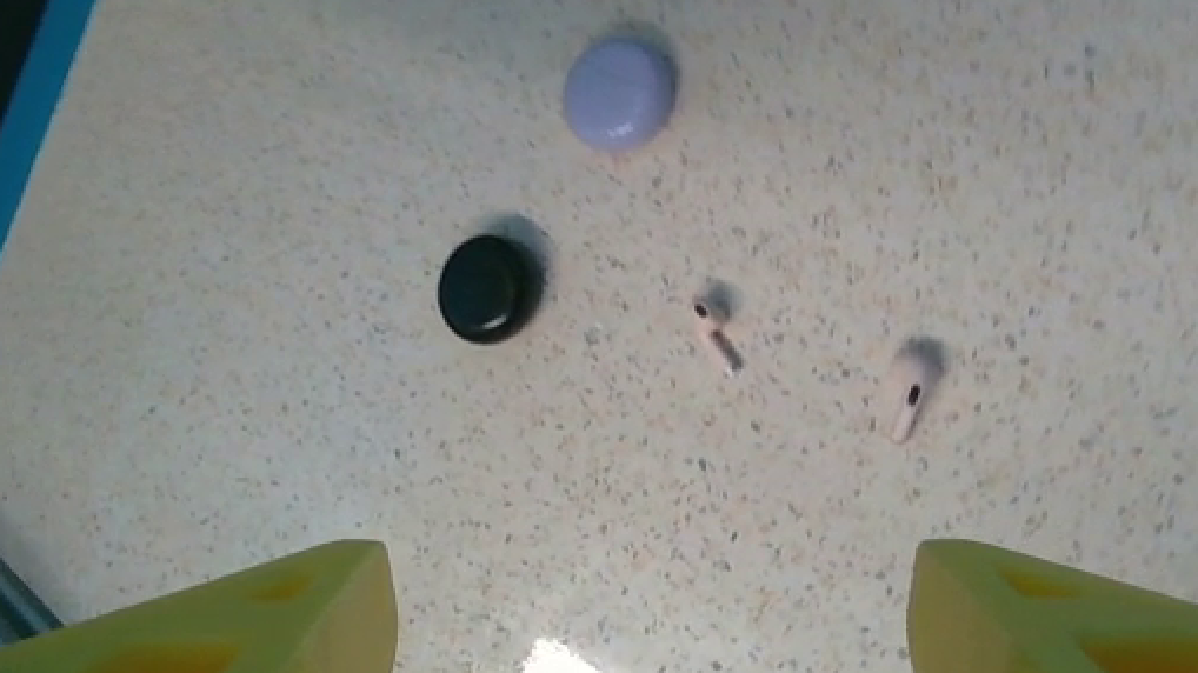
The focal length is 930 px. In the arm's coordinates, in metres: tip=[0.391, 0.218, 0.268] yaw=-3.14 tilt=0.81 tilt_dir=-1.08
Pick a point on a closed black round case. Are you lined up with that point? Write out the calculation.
Closed black round case: pixel (488, 288)
Where the gripper would land if lowered vertically: (979, 497)
Error right in the picture ≈ -0.192 m
Error up in the picture ≈ 0.088 m
Picture right, in the arm's axes = (cos(yaw), sin(yaw)) = (cos(-3.14), sin(-3.14)) = (-1.000, -0.002)
Picture up, in the arm's axes = (-sin(yaw), cos(yaw)) = (0.002, -1.000)
Move = error right × picture right + error up × picture up = -0.192 × (-1.000, -0.002) + 0.088 × (0.002, -1.000) = (0.192, -0.088) m
Goal = tip + move = (0.391, 0.218) + (0.192, -0.088) = (0.583, 0.130) m
Distance to move = √(0.192² + (-0.088)²) = 0.211 m
Lined up (within 0.02 m)? 0.211 ≥ 0.02, so no
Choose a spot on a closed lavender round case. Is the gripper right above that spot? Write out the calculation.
Closed lavender round case: pixel (620, 92)
Where the gripper would land if lowered vertically: (979, 497)
Error right in the picture ≈ -0.125 m
Error up in the picture ≈ 0.164 m
Picture right, in the arm's axes = (cos(yaw), sin(yaw)) = (cos(-3.14), sin(-3.14)) = (-1.000, -0.002)
Picture up, in the arm's axes = (-sin(yaw), cos(yaw)) = (0.002, -1.000)
Move = error right × picture right + error up × picture up = -0.125 × (-1.000, -0.002) + 0.164 × (0.002, -1.000) = (0.125, -0.164) m
Goal = tip + move = (0.391, 0.218) + (0.125, -0.164) = (0.516, 0.054) m
Distance to move = √(0.125² + (-0.164)²) = 0.206 m
Lined up (within 0.02 m)? 0.206 ≥ 0.02, so no
